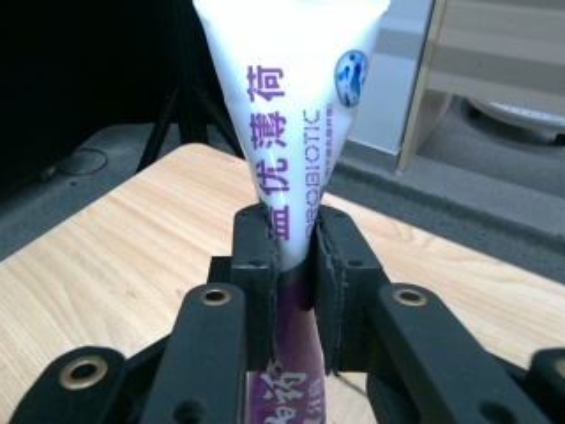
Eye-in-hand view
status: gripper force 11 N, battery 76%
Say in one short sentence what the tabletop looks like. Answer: The tabletop is light-coloured with a wood grain.
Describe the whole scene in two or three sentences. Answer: A black two-fingered gripper is squeezing a white and purple tube with Chinese lettering and the word PROBIOTIC on it. Behind it is a light wood-grain tabletop. Beyond the table there is a grey floor, with a dark area on the left and pale furniture on the right.
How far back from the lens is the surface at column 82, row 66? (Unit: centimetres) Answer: ~133.5 cm.
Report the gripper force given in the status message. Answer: The gripper force is 11 N.
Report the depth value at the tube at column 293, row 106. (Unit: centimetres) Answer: ~7.9 cm.
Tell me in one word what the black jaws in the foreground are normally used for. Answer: Gripping
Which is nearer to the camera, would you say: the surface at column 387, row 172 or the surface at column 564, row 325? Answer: The surface at column 564, row 325.
